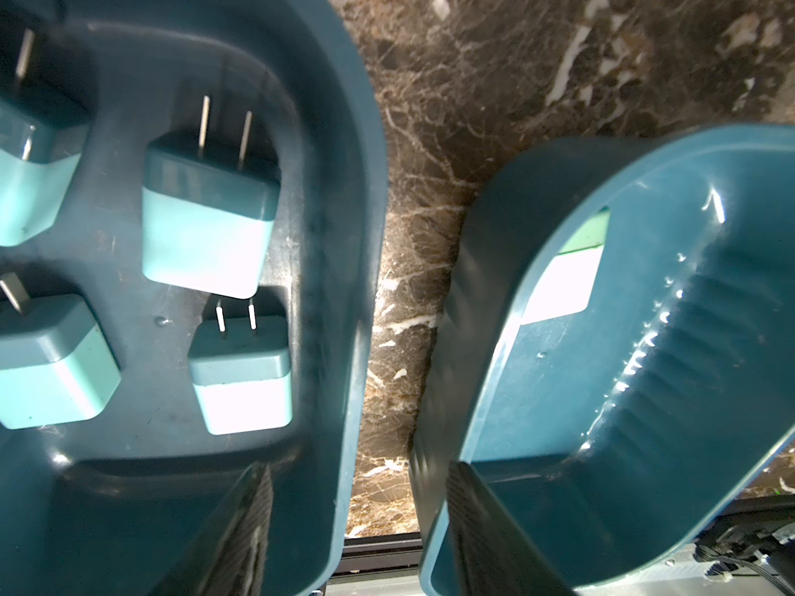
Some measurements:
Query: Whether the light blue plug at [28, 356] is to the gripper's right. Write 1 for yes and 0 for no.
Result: 0
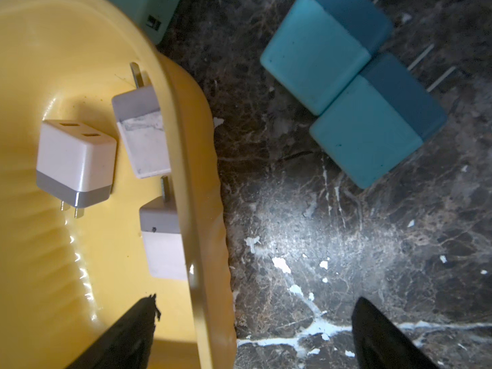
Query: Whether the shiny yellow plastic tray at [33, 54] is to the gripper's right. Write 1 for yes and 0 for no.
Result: 0
